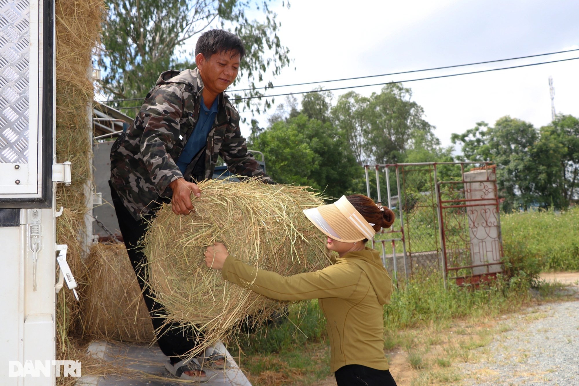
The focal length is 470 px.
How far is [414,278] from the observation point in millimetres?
8539

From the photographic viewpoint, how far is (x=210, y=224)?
2244mm

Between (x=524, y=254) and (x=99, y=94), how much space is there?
27.0 ft

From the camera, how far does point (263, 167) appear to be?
673 centimetres

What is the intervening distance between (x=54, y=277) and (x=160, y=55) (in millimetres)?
17124

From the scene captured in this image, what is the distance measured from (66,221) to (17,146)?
1.75 m

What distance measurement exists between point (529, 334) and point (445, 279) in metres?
2.01

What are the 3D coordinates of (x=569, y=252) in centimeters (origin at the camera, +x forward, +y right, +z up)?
(1191, 708, -152)

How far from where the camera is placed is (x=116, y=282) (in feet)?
13.3

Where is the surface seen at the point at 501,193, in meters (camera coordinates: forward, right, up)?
(28.23, 12.74, -0.03)

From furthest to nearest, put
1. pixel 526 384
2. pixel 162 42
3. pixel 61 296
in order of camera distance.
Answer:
pixel 162 42
pixel 526 384
pixel 61 296

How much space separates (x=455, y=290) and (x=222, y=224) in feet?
22.5

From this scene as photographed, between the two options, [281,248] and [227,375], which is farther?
[227,375]

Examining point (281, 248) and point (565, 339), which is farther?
point (565, 339)

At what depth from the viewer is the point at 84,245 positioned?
3842 millimetres

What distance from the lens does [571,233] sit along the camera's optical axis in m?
13.2

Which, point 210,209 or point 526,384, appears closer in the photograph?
point 210,209

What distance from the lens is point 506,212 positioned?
2694 centimetres

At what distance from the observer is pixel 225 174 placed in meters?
6.63

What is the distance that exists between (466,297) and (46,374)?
7505 mm

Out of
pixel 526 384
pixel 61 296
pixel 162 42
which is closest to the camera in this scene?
pixel 61 296

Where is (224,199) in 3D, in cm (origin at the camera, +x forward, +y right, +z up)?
(230, -32, -3)

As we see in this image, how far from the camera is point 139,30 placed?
16.7m
